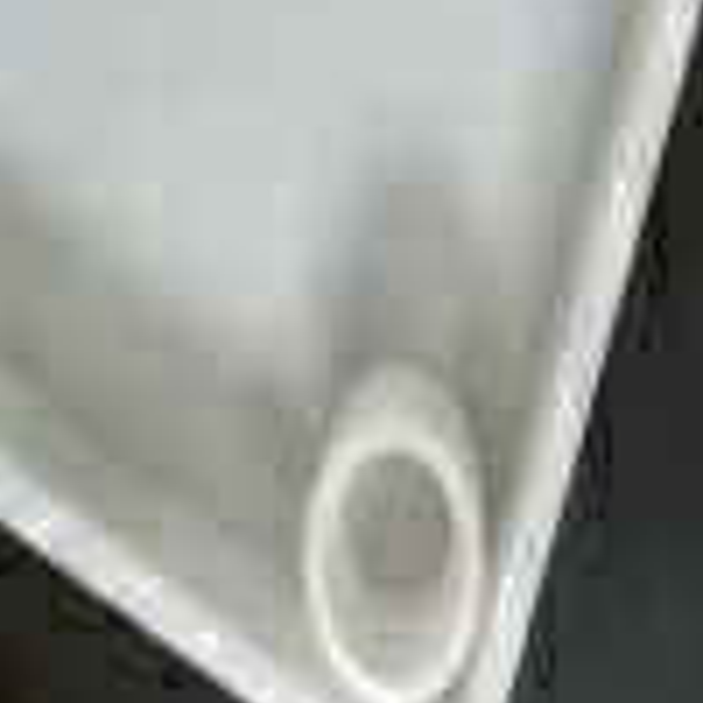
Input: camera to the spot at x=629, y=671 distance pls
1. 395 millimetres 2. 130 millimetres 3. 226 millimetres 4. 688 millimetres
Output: 3
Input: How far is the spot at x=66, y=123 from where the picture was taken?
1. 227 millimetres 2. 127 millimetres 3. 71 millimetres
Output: 1
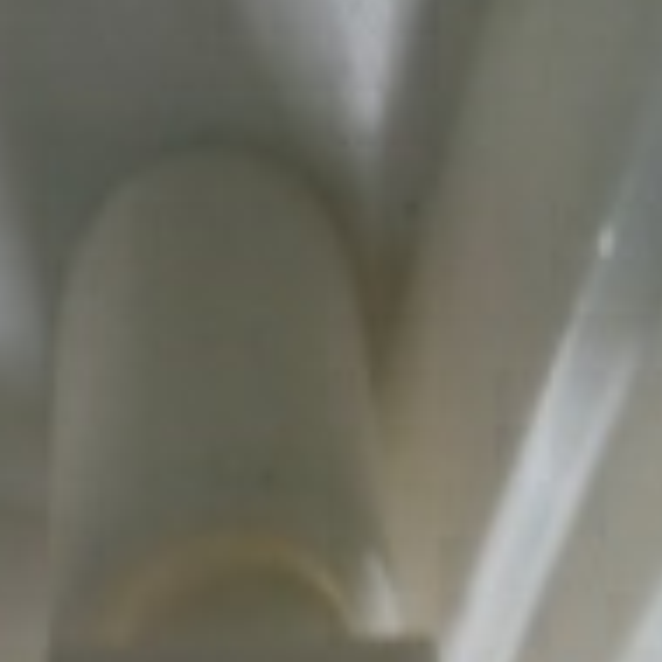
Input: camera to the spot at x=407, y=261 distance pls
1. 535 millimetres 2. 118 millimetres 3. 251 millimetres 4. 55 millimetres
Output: 2
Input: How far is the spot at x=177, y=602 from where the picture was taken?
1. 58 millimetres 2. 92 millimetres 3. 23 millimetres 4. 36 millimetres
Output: 2
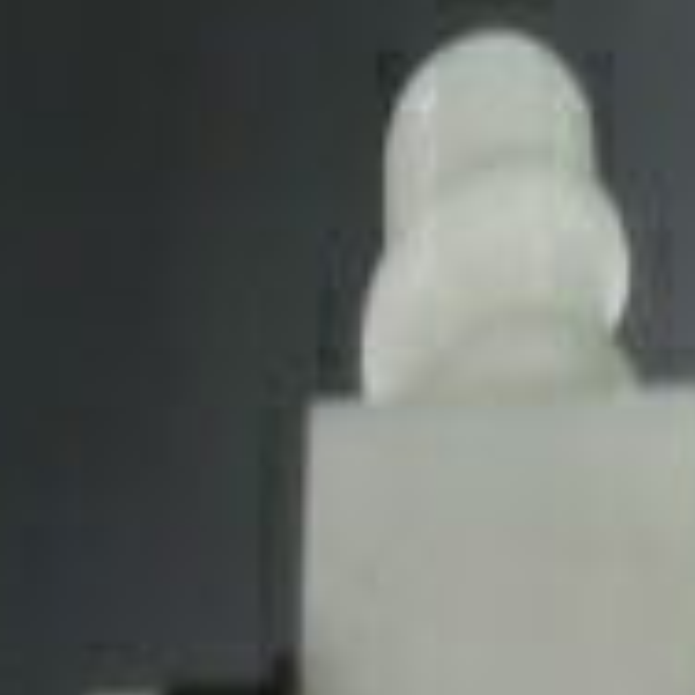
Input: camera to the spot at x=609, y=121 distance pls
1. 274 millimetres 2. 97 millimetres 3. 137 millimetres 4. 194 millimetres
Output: 4
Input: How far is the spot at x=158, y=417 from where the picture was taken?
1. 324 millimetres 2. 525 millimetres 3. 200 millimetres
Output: 3
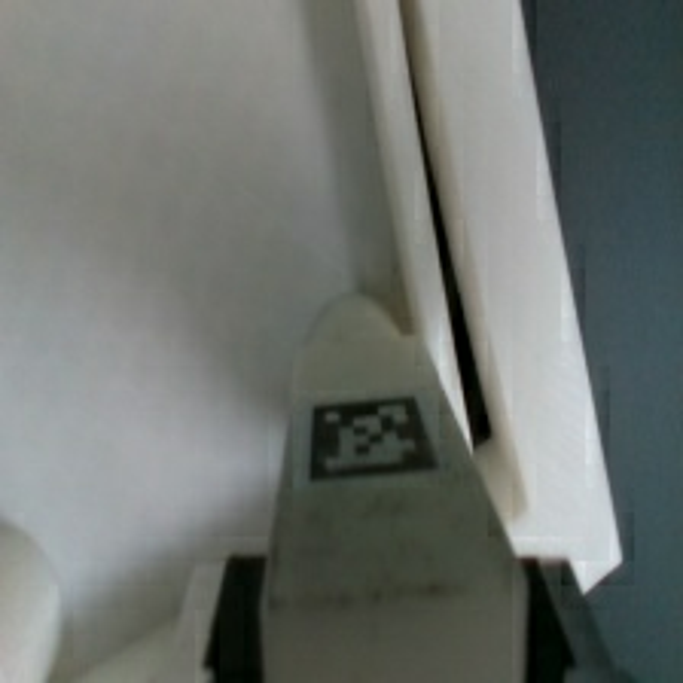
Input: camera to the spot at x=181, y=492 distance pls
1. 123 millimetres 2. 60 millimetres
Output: 1
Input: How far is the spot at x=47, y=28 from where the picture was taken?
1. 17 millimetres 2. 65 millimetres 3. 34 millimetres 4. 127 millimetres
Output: 4
